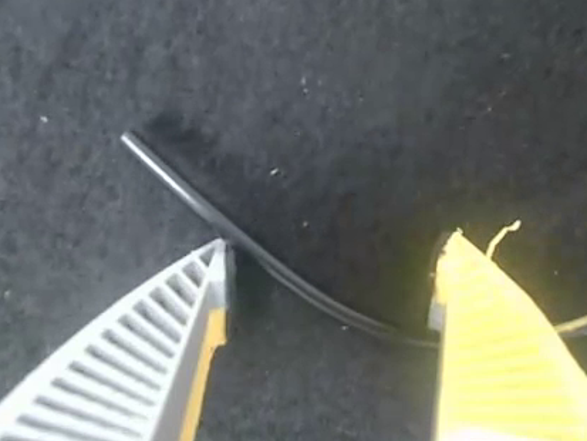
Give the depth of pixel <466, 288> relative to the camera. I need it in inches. Around 4.2 inches.
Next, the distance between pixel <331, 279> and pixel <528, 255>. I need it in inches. Around 1.5 inches.
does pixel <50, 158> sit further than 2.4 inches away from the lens Yes.
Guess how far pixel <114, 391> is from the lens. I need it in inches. Around 3.5 inches.
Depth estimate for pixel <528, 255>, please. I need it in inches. Around 5.1 inches.
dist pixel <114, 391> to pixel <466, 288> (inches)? Around 2.2 inches.
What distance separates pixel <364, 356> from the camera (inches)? Around 5.3 inches.
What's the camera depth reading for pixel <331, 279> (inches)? Around 5.0 inches.
